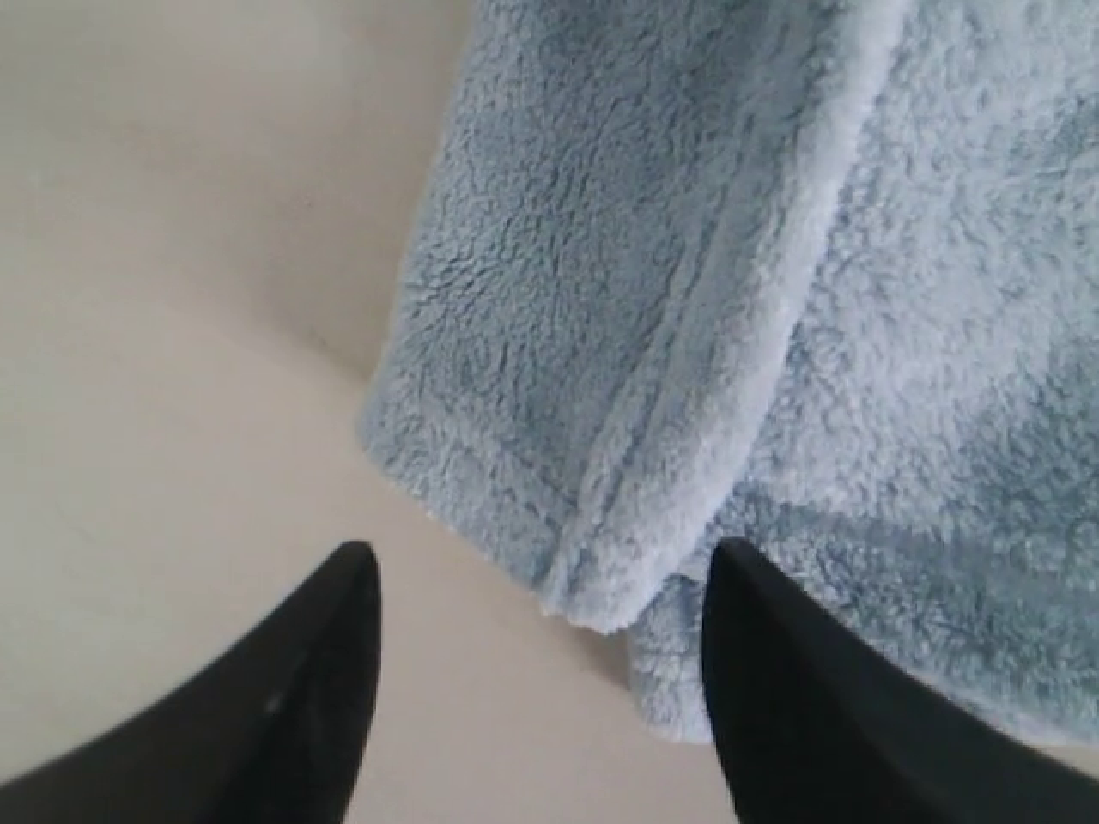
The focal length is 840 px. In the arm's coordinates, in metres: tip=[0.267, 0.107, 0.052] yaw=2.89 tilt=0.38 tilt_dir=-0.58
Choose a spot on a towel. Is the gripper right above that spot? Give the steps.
Towel: pixel (864, 356)
Where the gripper would land: (638, 472)
Offset right in the image ≈ 0.040 m
Offset up in the image ≈ 0.029 m
Image right, in the arm's axes = (cos(yaw), sin(yaw)) = (cos(2.89), sin(2.89)) = (-0.969, 0.249)
Image up, in the arm's axes = (-sin(yaw), cos(yaw)) = (-0.249, -0.969)
Move = offset right × image right + offset up × image up = 0.040 × (-0.969, 0.249) + 0.029 × (-0.249, -0.969) = (-0.046, -0.018) m
Target = tip + move = (0.267, 0.107) + (-0.046, -0.018) = (0.221, 0.089) m
Distance to move = √((-0.046)² + (-0.018)²) = 0.049 m
Lined up (within 0.02 m)? 0.049 ≥ 0.02, so no
